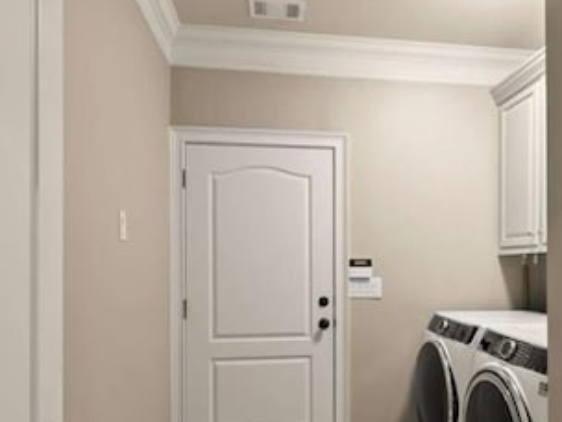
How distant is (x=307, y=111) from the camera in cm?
295

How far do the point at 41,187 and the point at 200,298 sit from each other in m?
1.97

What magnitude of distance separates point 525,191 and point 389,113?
36.9 inches

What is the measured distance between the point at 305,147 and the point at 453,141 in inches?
36.7

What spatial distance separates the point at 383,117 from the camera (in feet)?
9.71

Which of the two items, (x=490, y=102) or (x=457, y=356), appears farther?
(x=490, y=102)

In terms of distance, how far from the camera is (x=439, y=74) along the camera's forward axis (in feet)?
9.77

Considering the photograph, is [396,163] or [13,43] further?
[396,163]

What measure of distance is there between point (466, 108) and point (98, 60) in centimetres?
216

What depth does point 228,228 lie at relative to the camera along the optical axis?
2897 mm

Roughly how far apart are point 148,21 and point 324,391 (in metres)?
2.18

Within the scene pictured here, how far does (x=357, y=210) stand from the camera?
9.52ft

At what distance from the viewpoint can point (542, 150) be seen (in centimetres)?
242

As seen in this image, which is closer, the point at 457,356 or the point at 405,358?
the point at 457,356

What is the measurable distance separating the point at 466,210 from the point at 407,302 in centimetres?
70

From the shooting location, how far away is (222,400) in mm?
2792

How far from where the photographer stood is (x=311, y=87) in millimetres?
2956

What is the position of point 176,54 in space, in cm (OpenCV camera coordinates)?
(-56, -86, 293)

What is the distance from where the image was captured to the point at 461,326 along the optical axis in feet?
7.41

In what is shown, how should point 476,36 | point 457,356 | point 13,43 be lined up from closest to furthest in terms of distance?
point 13,43 → point 457,356 → point 476,36

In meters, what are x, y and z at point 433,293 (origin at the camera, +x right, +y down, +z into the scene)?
(0.96, 0.52, 2.85)

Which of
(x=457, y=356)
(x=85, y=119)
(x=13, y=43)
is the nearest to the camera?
(x=13, y=43)

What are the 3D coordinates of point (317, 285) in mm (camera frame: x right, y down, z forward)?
(235, 462, 2856)
